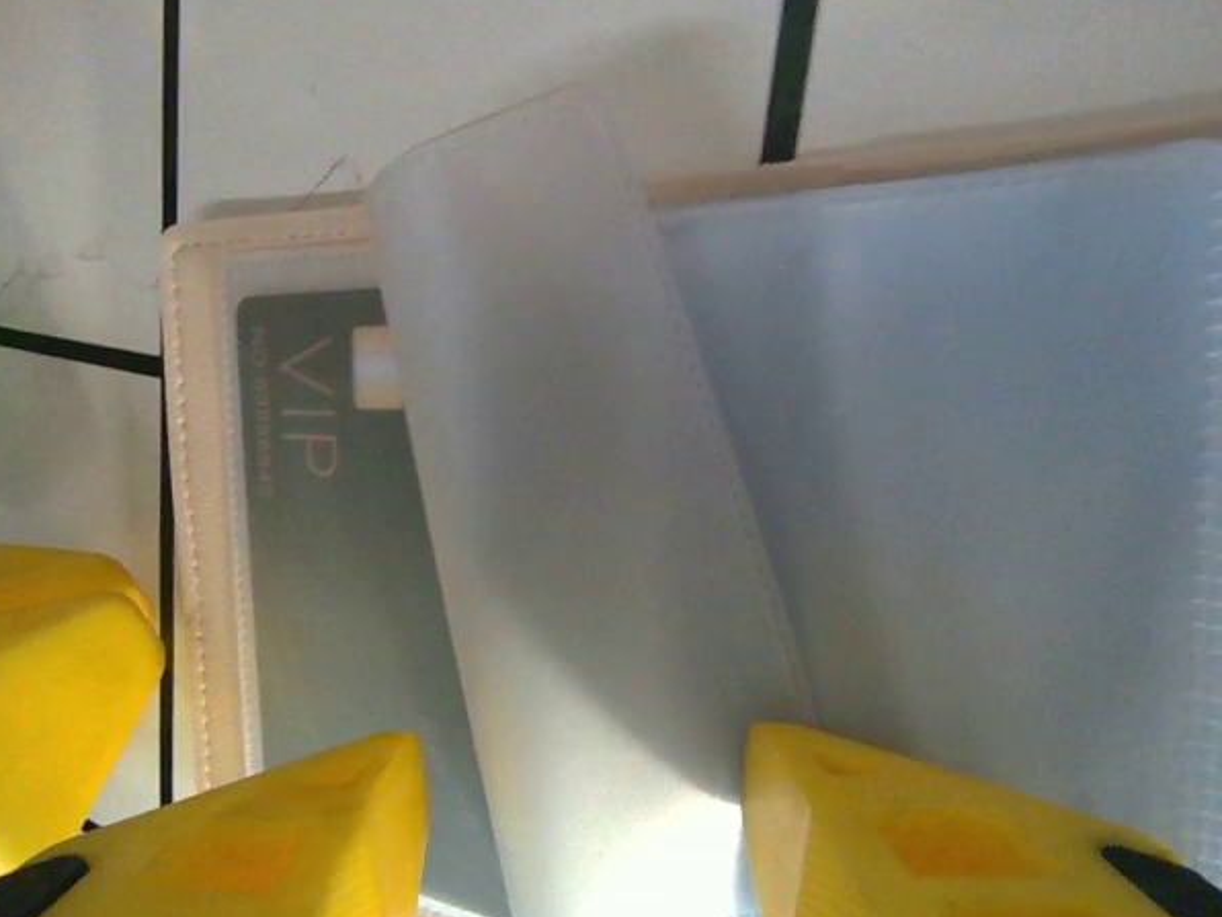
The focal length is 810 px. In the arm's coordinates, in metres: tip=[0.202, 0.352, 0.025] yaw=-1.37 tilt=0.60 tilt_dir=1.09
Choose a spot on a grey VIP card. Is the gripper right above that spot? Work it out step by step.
Grey VIP card: pixel (353, 645)
Where the gripper would land: (601, 756)
Error right in the picture ≈ -0.041 m
Error up in the picture ≈ 0.007 m
Picture right, in the arm's axes = (cos(yaw), sin(yaw)) = (cos(-1.37), sin(-1.37)) = (0.199, -0.980)
Picture up, in the arm's axes = (-sin(yaw), cos(yaw)) = (0.980, 0.199)
Move = error right × picture right + error up × picture up = -0.041 × (0.199, -0.980) + 0.007 × (0.980, 0.199) = (-0.001, 0.042) m
Target = tip + move = (0.202, 0.352) + (-0.001, 0.042) = (0.201, 0.394) m
Distance to move = √((-0.001)² + 0.042²) = 0.042 m
Lined up (within 0.02 m)? 0.042 ≥ 0.02, so no
